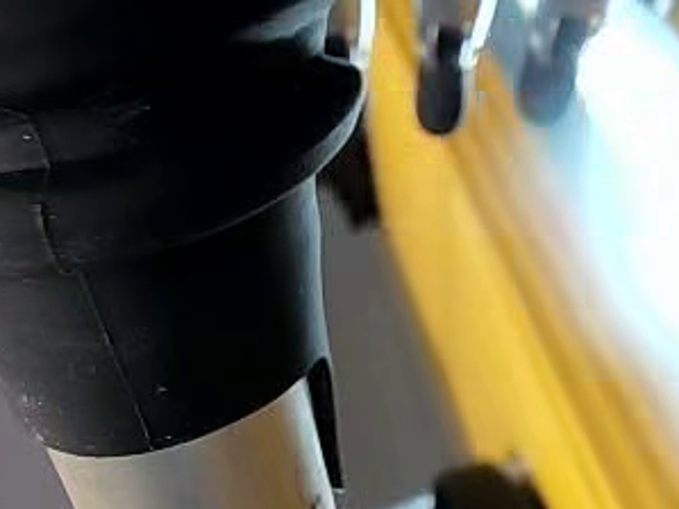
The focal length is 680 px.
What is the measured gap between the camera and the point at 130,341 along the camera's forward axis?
71 mm

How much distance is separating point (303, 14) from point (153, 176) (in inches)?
0.78

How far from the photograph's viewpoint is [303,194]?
0.239ft

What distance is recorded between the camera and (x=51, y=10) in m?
0.051

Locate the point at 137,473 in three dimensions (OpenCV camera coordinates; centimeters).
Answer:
(-2.3, 2.5, 8.1)

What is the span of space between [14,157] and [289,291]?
31 mm

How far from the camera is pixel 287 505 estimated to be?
0.299 feet

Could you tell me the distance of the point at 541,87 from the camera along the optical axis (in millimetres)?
176

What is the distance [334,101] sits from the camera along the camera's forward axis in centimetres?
6.7

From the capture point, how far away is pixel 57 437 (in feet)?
0.265

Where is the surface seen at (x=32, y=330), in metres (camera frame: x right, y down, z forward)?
(-0.031, 0.008, 0.070)

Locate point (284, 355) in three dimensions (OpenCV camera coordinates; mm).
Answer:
(-6, 12, 81)

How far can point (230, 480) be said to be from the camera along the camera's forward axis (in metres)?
0.084

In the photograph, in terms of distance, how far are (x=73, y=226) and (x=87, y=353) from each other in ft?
0.056

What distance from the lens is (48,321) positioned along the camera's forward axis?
69 millimetres
